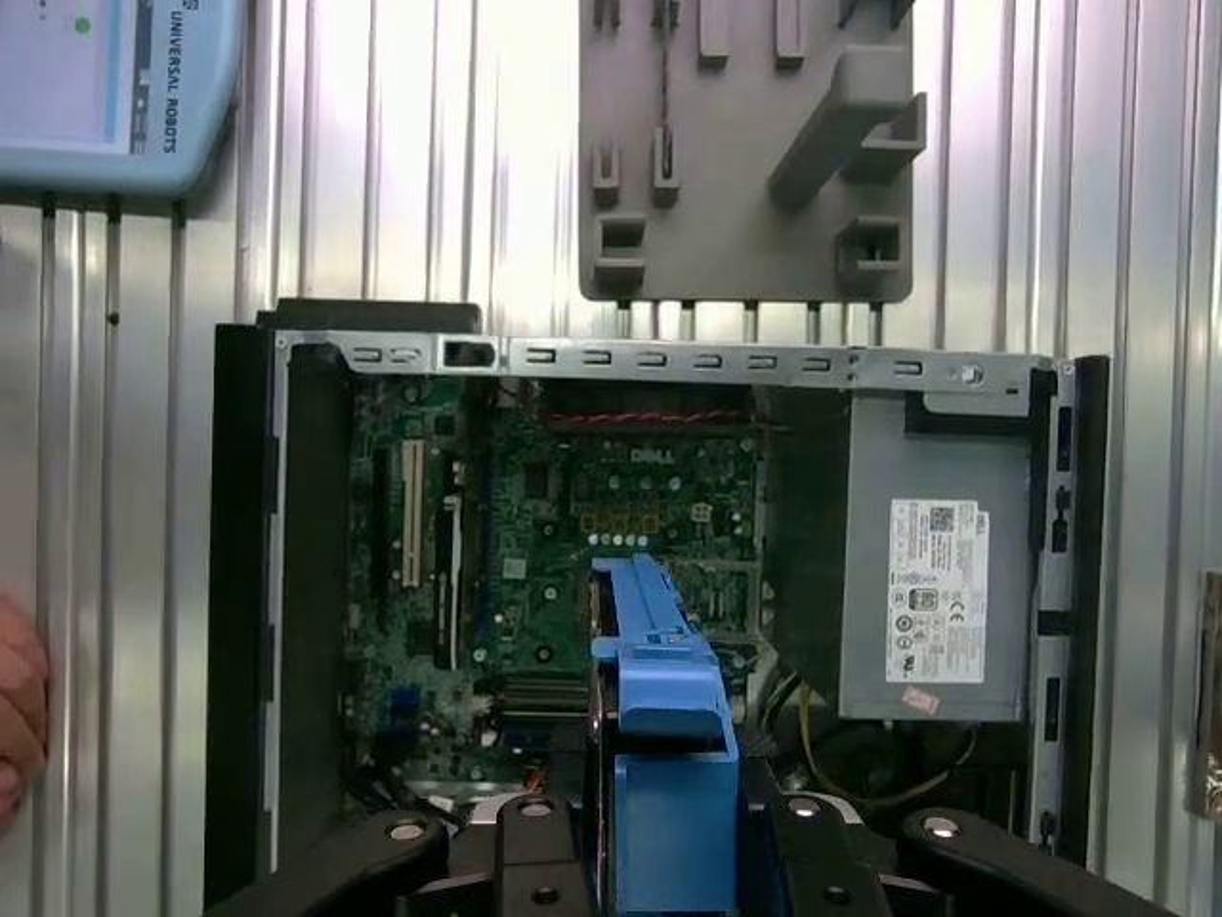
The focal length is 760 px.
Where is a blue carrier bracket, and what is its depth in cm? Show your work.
Position in the image: (676, 753)
Opposite edges: (620, 739), (732, 728)
Span in pixels = sqrt((732 - 620)^2 + (739 - 728)^2) = 113 px
Physical span ≈ 2.0 cm
Depth = focal length * physical span / span in pixels = 760 * 2.0 / 113 = 13.5 cm
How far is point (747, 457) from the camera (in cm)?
45.9
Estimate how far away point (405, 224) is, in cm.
47.3
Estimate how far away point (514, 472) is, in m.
0.457
